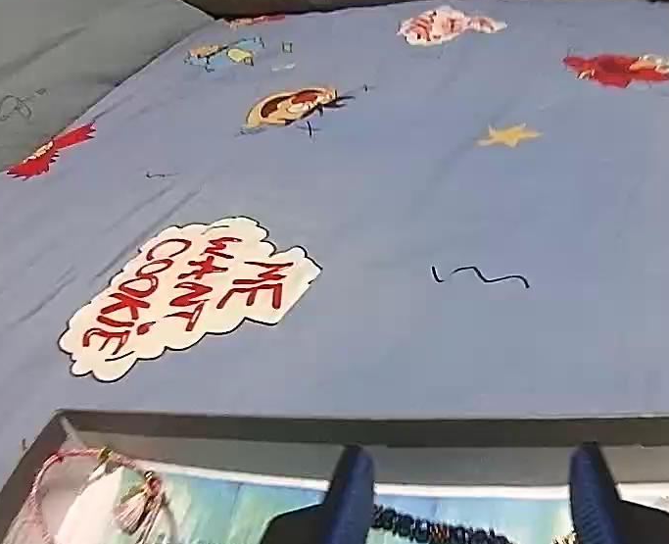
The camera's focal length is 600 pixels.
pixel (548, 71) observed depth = 22.4 in.
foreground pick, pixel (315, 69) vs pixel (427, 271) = Pixel (427, 271).
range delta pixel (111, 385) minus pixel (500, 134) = -5.9 in.
